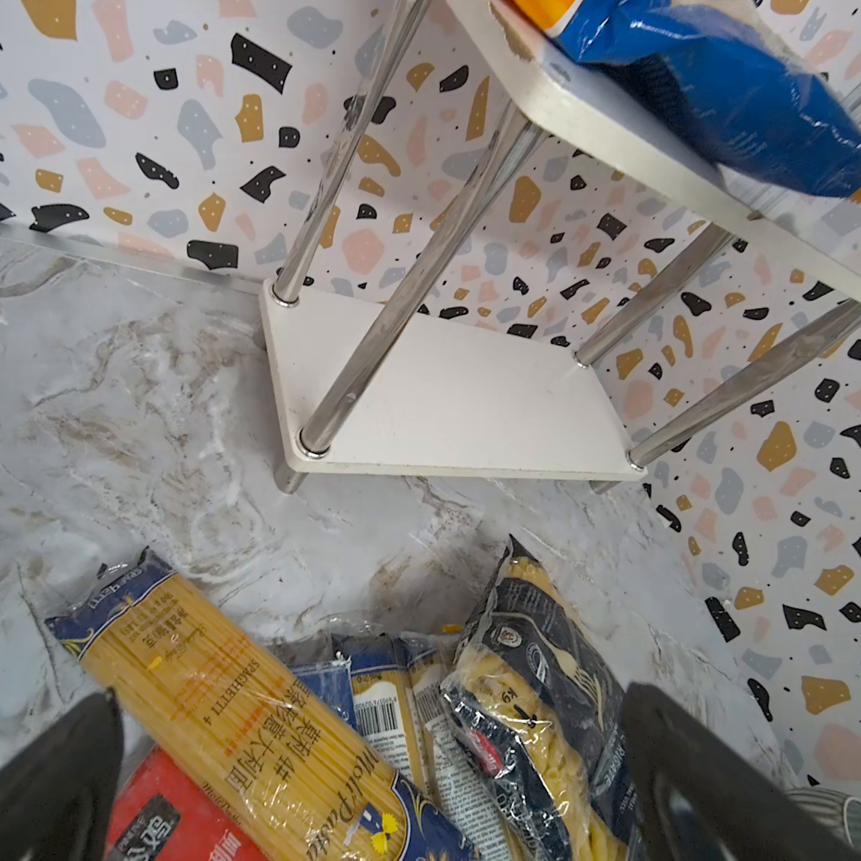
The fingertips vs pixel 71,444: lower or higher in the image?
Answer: lower
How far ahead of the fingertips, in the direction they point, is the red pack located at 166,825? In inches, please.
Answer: 3.8
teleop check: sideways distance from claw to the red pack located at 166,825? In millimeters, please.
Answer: left: 112
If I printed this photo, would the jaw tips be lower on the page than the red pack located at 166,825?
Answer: no
